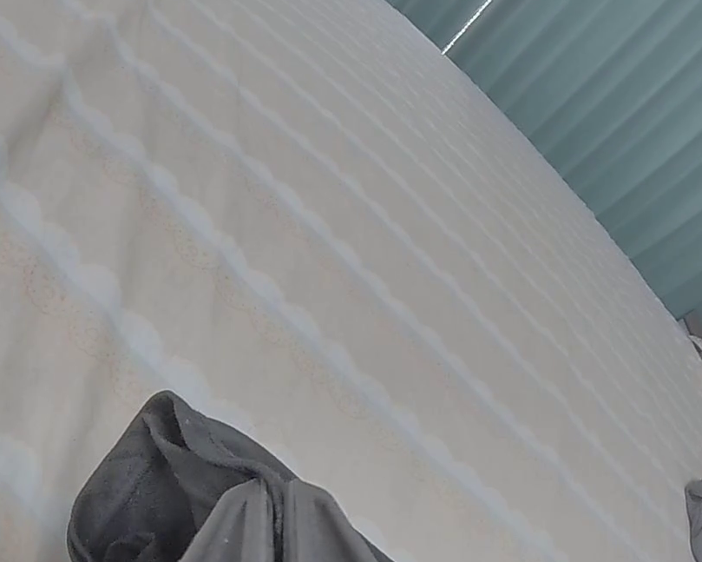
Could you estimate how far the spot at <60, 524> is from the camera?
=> 12.5 cm.
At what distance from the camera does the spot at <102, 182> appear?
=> 21.1 cm.
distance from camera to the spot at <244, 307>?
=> 23.2 cm.
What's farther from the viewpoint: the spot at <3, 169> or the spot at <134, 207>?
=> The spot at <134, 207>.
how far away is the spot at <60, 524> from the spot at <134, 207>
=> 15.6 cm.
